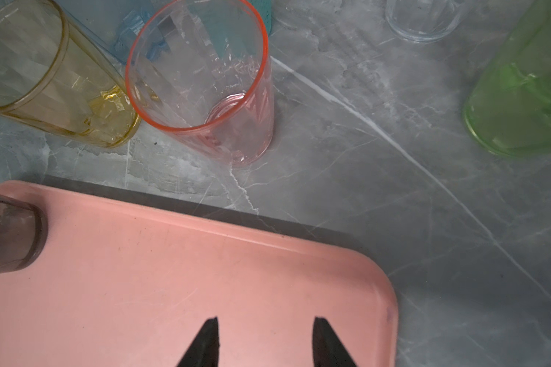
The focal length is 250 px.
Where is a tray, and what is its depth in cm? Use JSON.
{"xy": [66, 337], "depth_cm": 21.0}
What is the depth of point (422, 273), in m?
0.172
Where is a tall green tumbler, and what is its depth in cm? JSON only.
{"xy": [533, 103], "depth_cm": 12.8}
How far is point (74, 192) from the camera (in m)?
0.228
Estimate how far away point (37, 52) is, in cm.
20.0
